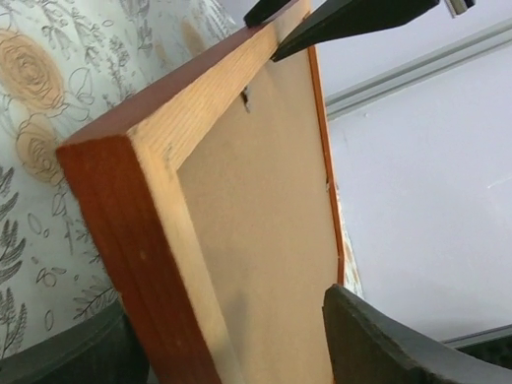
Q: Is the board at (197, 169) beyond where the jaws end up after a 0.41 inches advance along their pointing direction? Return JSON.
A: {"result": true}
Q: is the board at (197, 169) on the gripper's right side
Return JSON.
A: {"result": false}
